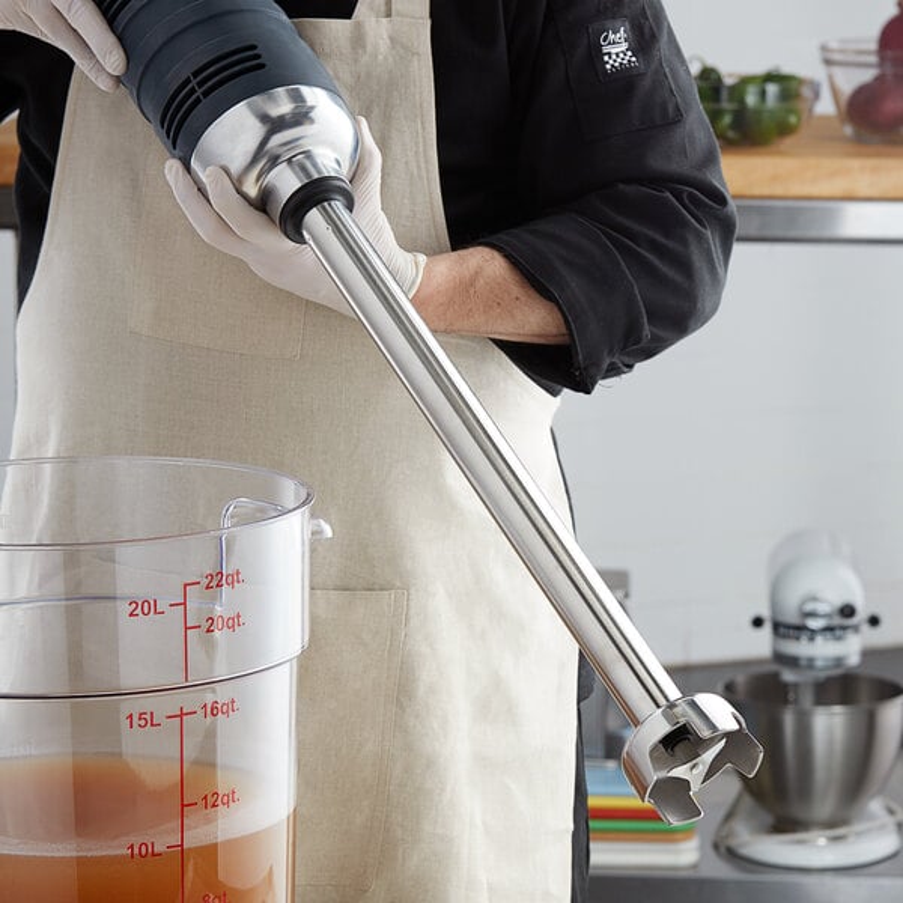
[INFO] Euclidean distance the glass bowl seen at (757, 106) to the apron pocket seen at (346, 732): 1.54 m.
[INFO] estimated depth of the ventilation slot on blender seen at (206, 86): 1.43 m.
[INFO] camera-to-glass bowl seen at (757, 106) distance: 3.17 m.
